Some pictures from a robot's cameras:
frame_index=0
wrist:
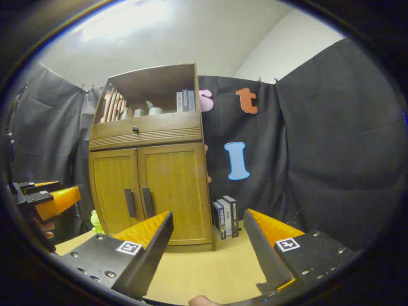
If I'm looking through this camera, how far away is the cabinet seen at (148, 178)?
52.5 cm.
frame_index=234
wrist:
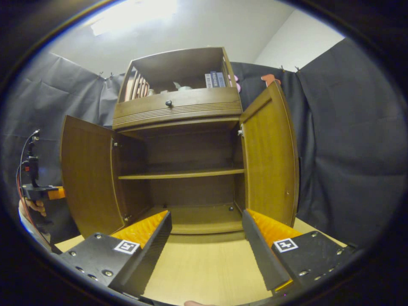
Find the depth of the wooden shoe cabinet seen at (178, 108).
49.4 cm.
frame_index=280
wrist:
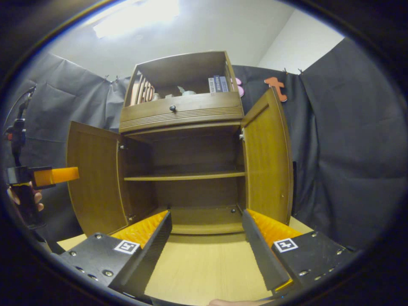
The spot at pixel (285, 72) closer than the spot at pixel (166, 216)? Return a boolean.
False
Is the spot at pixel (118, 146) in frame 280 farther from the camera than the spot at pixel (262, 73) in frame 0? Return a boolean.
False
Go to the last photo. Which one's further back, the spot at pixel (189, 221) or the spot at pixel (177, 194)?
The spot at pixel (177, 194).
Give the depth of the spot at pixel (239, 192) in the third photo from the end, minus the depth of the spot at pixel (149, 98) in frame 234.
44.5 cm.
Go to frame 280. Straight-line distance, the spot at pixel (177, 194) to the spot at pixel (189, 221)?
25.6 cm.
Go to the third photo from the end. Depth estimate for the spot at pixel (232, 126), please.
101.8 cm.
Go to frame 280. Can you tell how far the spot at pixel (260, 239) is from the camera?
8.0 cm.
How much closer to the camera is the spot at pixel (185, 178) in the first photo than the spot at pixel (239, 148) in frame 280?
14.0 cm.
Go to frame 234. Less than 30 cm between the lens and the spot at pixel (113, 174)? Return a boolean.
False
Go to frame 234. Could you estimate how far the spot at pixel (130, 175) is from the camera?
52.3 cm.
